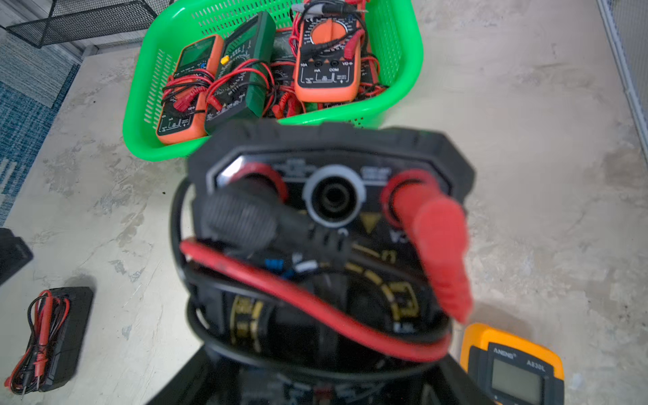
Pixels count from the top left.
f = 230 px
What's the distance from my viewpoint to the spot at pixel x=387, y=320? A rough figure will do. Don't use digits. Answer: six centimetres
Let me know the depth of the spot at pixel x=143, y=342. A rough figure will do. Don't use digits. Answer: thirty-one centimetres
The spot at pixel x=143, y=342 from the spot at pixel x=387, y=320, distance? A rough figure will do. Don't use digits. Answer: thirty-nine centimetres
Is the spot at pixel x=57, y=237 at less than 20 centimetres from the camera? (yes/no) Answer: no
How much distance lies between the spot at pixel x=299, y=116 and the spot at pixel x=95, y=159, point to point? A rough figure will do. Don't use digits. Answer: forty-seven centimetres
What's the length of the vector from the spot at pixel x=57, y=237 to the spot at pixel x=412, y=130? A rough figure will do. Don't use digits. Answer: sixty-one centimetres
